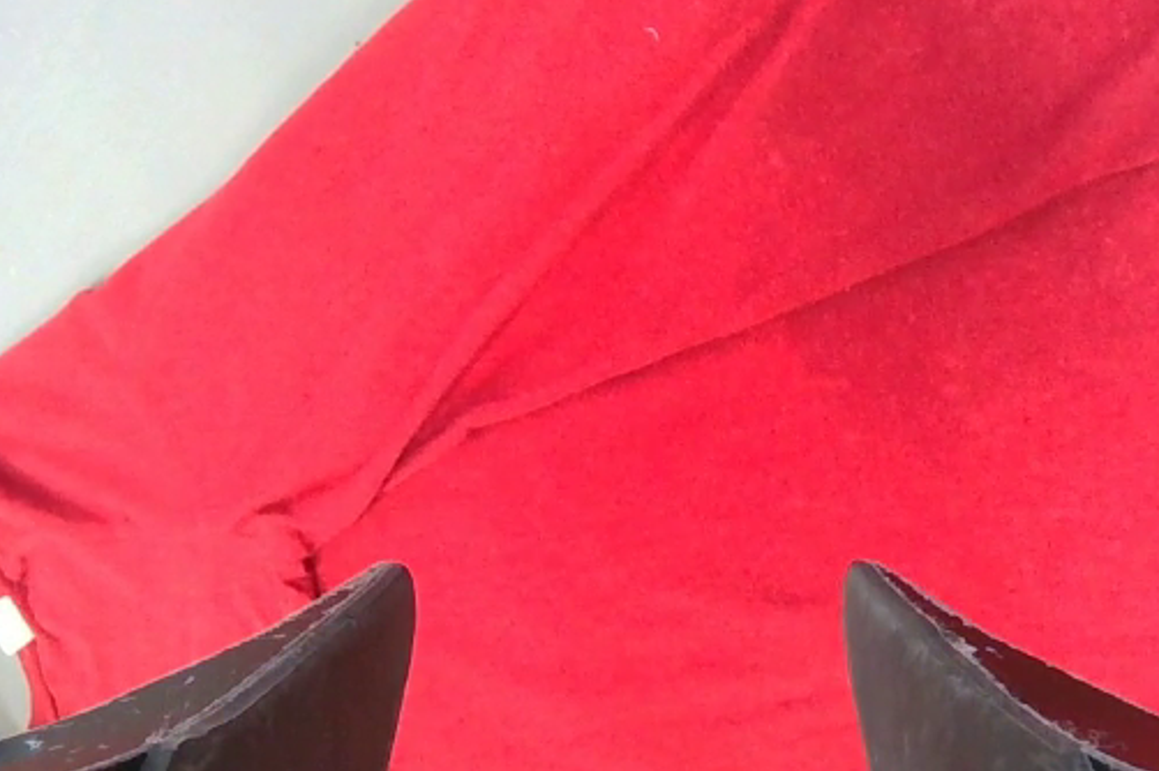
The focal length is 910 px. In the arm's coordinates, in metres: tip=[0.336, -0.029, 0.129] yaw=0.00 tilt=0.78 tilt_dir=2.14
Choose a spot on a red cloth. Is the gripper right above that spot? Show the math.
Red cloth: at (737, 245)
Going straight down, the gripper lands at: (828, 444)
Error right in the image ≈ -0.025 m
Error up in the image ≈ 0.052 m
Image right, in the arm's axes = (cos(yaw), sin(yaw)) = (cos(0.00), sin(0.00)) = (1.000, 0.000)
Image up, in the arm's axes = (-sin(yaw), cos(yaw)) = (0.000, 1.000)
Move = error right × image right + error up × image up = -0.025 × (1.000, 0.000) + 0.052 × (0.000, 1.000) = (-0.025, 0.052) m
Goal = tip + move = (0.336, -0.029) + (-0.025, 0.052) = (0.311, 0.023) m
Distance to move = √((-0.025)² + 0.052²) = 0.058 m
Lined up (within 0.02 m)? 0.058 ≥ 0.02, so no
